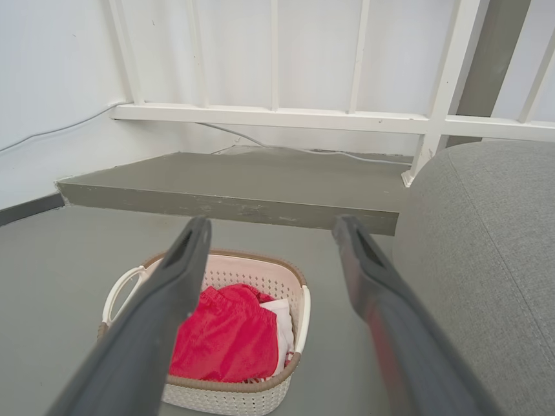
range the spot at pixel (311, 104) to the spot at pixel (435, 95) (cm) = 38.4
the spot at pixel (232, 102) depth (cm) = 104.5
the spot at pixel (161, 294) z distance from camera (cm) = 7.5
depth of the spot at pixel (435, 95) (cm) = 73.7
